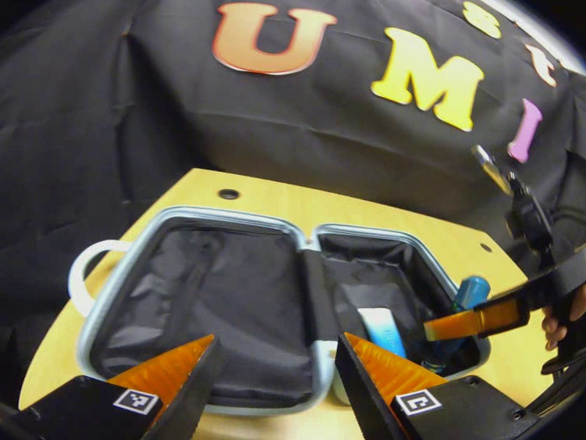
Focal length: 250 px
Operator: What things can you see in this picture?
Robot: There is an open case with a dark lining and some blue items in it, a light wooden table, a black backdrop with colourful letters, grippers with orange parts, and part of a hand.
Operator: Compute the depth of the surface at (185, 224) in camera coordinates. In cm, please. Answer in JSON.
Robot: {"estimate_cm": 34.5}
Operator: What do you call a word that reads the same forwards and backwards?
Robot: It is called a palindrome.
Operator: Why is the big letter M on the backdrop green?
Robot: The letter M is actually yellow, not green.
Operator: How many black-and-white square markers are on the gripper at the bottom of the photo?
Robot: Two markers
